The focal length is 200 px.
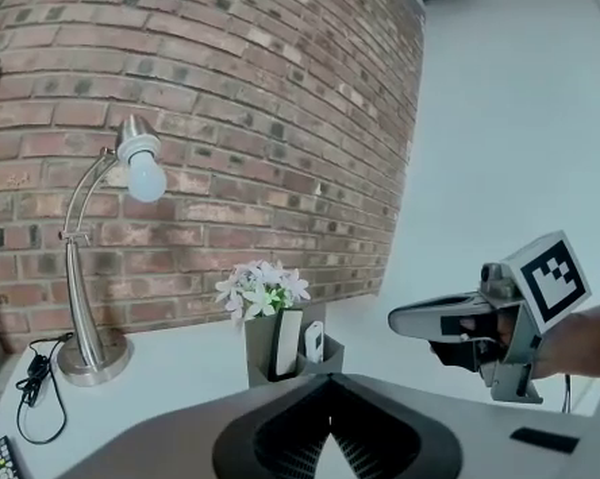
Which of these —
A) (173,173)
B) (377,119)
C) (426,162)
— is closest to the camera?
(173,173)

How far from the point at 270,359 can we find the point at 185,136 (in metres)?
0.468

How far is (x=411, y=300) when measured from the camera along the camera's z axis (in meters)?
0.862

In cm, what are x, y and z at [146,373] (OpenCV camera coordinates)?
(-29.6, 23.1, 28.7)

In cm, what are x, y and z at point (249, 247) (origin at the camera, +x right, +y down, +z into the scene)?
(-13.5, 2.0, 54.3)

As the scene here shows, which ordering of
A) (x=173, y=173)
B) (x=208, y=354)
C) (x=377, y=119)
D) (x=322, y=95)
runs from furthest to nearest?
(x=377, y=119) → (x=322, y=95) → (x=173, y=173) → (x=208, y=354)

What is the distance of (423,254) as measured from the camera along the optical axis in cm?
84.4

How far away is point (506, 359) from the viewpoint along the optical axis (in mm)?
99

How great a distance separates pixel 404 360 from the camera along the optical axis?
0.437m

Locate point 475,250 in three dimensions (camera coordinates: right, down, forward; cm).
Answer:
(71.0, 1.7, 66.4)

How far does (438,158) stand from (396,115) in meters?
0.274

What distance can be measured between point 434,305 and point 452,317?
0.035 m

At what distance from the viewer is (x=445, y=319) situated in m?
0.145

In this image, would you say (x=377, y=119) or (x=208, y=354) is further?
(x=377, y=119)

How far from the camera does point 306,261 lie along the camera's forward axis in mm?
665

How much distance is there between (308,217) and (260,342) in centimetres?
44.5

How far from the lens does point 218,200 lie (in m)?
0.478

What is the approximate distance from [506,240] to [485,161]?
346 millimetres

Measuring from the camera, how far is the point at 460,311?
139 mm

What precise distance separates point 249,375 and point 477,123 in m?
1.186

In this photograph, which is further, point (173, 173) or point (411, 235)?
point (411, 235)

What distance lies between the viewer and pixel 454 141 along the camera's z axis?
0.756 meters
